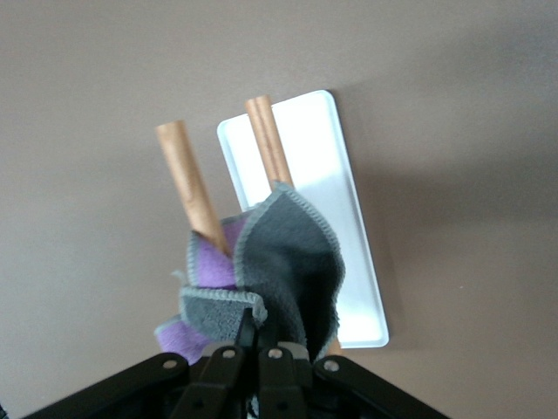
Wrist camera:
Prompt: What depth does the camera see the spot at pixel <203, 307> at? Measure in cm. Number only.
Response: 17

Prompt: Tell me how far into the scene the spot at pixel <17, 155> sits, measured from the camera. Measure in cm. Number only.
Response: 39

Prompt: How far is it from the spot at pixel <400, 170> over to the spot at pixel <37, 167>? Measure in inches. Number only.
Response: 16

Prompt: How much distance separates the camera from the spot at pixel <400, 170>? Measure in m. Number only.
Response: 0.27

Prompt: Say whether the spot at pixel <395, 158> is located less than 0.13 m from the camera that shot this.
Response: no

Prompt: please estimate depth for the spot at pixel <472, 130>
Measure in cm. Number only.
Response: 25

